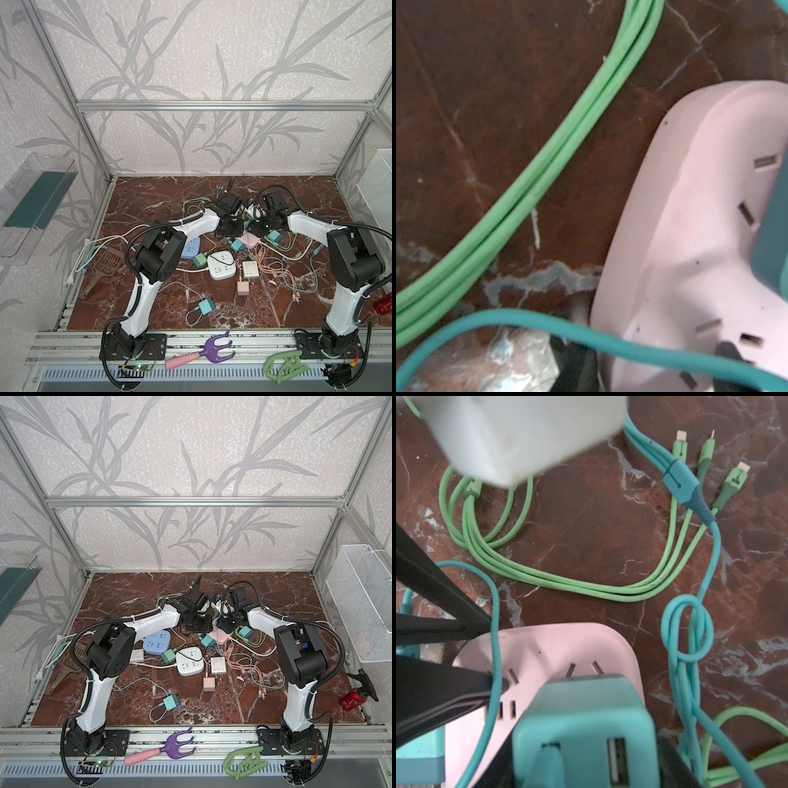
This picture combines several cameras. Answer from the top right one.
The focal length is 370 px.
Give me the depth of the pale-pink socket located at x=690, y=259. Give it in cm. 9.1 cm
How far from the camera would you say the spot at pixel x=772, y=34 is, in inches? 4.6 in
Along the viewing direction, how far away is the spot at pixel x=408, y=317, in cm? 10.3 cm
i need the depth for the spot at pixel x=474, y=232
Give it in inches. 4.1 in
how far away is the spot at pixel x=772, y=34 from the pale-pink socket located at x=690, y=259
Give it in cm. 8.0 cm
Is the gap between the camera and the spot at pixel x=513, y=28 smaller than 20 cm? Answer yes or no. yes
